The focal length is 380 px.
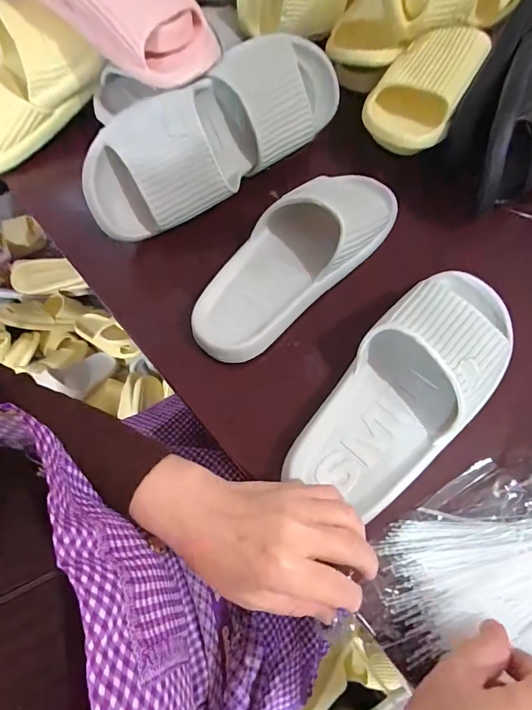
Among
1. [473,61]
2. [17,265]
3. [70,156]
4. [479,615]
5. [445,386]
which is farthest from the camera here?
[17,265]

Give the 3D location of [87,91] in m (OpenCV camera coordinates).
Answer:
(-0.216, -0.319, 0.467)

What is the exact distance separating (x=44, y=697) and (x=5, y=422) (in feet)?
0.439

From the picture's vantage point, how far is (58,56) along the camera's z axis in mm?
445

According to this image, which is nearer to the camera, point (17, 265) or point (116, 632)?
point (116, 632)

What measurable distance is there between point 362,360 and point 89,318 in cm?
105.0

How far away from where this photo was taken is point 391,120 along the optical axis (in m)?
0.417

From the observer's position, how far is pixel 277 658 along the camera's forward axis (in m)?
0.414

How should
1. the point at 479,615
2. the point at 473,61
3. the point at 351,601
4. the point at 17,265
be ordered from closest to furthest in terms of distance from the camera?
1. the point at 351,601
2. the point at 479,615
3. the point at 473,61
4. the point at 17,265

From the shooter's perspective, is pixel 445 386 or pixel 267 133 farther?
pixel 267 133

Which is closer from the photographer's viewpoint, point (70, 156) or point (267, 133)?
point (267, 133)

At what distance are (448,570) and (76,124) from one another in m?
0.599

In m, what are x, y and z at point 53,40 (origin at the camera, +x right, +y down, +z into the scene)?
(-0.239, -0.353, 0.433)

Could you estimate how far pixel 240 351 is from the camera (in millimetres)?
360

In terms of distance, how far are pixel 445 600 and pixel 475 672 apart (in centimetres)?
5.2

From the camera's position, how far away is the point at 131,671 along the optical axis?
0.555ft

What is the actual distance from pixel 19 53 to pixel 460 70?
0.485 m

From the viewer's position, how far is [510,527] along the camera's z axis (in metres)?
0.299

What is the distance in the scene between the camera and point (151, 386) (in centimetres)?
99.8

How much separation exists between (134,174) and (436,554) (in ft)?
1.404

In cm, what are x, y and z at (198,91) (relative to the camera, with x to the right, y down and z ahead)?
(-6.7, -26.5, 38.6)

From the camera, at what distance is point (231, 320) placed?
371 millimetres

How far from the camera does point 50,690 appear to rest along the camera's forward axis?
16.2 centimetres
